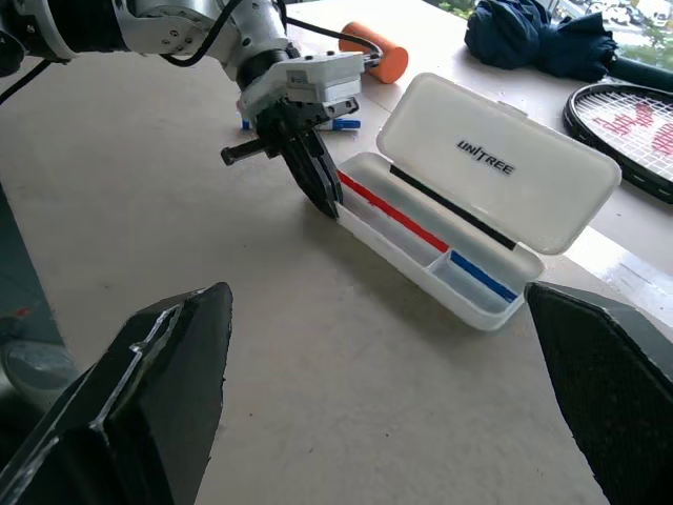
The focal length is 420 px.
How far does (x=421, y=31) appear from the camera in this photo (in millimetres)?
665

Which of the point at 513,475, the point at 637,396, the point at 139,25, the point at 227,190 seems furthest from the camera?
the point at 227,190

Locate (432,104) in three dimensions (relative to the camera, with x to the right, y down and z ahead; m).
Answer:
(0.082, -0.122, 0.327)

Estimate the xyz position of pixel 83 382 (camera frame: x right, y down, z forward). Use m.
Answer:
(-0.037, 0.019, 0.060)

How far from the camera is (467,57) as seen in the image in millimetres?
605

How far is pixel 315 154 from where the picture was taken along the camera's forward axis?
0.32 metres

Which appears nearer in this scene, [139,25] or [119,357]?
[119,357]

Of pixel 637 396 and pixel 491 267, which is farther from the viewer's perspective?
pixel 491 267

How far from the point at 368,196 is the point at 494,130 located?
109 millimetres

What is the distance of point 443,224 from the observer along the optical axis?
339 mm

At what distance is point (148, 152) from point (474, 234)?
0.30 m

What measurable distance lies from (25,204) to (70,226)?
5.0 cm

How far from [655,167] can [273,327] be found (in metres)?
0.42

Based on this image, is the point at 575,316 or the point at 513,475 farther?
the point at 513,475

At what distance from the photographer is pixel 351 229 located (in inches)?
12.92

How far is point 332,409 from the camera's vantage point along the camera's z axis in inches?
9.33

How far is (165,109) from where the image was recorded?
433 millimetres

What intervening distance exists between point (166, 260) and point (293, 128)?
5.29 inches

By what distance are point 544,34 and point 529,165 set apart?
0.41m

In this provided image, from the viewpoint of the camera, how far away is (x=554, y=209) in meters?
0.28

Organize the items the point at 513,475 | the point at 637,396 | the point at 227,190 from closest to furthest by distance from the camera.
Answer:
the point at 637,396 → the point at 513,475 → the point at 227,190

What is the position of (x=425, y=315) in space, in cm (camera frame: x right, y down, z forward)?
(6.5, 4.0, 28.3)

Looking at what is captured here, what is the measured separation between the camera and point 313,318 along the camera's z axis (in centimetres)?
27.5
